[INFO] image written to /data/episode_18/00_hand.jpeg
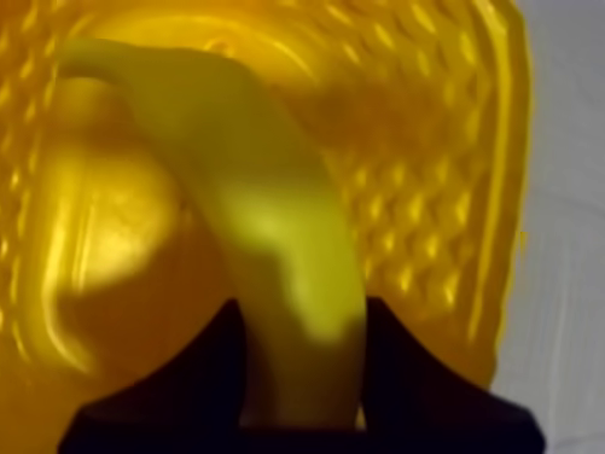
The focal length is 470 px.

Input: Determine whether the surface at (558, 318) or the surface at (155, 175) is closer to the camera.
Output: surface at (155, 175)
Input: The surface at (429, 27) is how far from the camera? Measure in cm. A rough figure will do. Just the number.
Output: 16
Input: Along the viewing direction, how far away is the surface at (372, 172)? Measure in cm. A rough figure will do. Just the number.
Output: 20
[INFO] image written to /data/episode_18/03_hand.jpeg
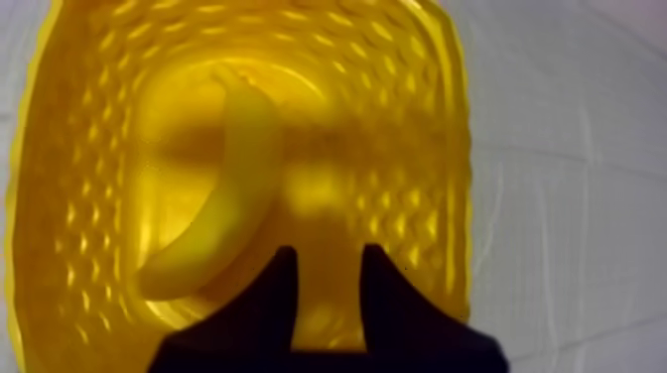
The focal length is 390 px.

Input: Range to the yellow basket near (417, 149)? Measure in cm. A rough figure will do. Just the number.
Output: 20
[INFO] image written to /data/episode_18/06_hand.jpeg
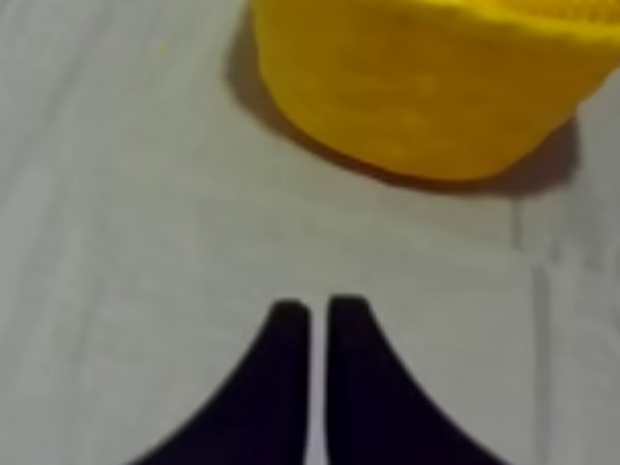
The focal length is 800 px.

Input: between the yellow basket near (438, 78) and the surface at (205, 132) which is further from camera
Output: surface at (205, 132)
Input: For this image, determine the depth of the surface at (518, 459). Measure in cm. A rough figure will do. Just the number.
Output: 28
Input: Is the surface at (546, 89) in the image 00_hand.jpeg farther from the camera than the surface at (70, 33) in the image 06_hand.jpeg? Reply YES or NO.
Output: NO
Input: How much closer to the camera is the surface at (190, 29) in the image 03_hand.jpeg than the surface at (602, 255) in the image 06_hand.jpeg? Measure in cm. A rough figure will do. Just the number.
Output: 17
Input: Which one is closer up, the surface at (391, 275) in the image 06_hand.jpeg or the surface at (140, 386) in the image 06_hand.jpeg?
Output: surface at (140, 386) in the image 06_hand.jpeg
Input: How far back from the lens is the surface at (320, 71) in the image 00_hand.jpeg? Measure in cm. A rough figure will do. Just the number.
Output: 21
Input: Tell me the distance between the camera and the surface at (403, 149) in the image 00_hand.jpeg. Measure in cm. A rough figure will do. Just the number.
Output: 19
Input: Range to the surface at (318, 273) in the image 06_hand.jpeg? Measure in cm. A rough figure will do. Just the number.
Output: 32
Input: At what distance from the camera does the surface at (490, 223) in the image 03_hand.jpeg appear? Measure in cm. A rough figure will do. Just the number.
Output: 27
